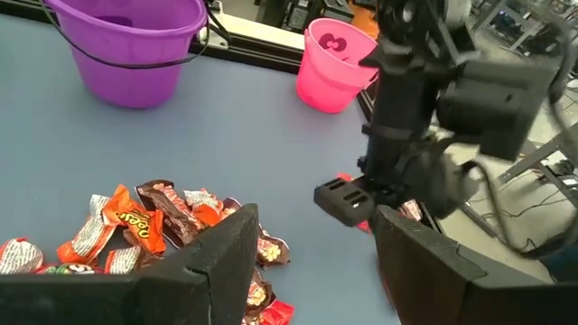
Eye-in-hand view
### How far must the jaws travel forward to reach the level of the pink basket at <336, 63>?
0.389 m.

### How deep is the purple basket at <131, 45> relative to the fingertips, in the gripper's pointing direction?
0.226 m.

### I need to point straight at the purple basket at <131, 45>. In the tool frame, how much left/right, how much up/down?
Left by 0.175 m; up by 0.066 m.

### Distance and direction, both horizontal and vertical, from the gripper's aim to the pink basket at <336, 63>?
Right by 0.060 m; up by 0.043 m.

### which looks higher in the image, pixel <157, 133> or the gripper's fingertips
Pixel <157, 133>.

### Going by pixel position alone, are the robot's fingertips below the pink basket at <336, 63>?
Yes.

